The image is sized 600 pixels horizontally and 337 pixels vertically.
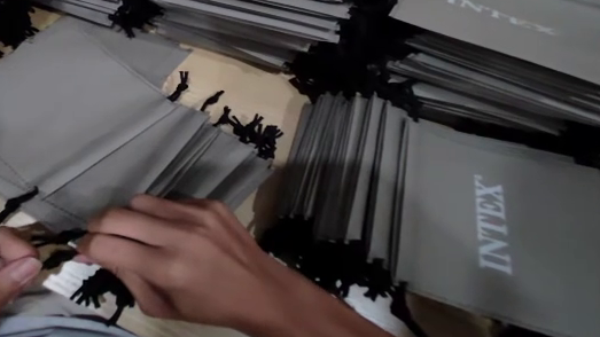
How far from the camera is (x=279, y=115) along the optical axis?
1.340 feet

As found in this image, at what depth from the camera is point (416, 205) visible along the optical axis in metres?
0.362

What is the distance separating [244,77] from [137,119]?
5.82 inches

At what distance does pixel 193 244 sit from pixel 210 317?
5.9 centimetres

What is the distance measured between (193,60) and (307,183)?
20.9cm

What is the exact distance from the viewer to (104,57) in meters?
0.319

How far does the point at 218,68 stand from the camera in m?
0.395

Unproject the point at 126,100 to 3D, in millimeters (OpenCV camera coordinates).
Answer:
(-158, -77, 317)

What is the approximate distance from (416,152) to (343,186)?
0.084 metres

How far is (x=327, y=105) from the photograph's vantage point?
39.6 cm

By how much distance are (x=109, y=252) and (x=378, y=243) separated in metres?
0.190

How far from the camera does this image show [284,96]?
41.9 cm

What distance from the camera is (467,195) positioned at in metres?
0.403

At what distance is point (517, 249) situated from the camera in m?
0.396

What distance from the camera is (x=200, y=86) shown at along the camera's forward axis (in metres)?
0.377

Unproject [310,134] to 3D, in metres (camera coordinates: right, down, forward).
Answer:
(0.011, -0.042, 0.382)

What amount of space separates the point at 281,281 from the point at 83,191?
16.7cm

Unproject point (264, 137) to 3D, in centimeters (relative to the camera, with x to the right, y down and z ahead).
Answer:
(-3.0, -3.6, 36.5)
